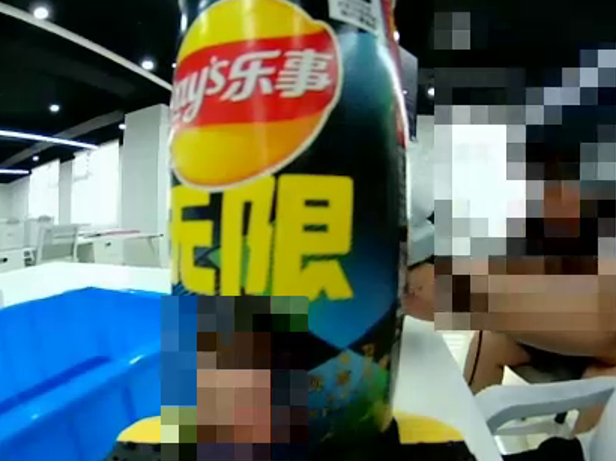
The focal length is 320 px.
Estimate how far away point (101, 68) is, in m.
2.80
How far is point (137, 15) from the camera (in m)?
2.04
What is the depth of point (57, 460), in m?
0.07
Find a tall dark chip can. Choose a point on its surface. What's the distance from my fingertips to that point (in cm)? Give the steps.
Where the fingertips would meet: at (283, 387), depth ≈ 12.4 cm
Tall dark chip can: at (289, 125), depth ≈ 5.5 cm
Ahead = object depth − fingertip depth = 5.5 − 12.4 = -6.9 cm
Right of the fingertips ≈ 0.2 cm
Down from the fingertips ≈ -7.7 cm
Straight-line distance = √(ahead² + right² + down²) = √((-6.9)² + 0.2² + (-7.7)²) = 10.3 cm
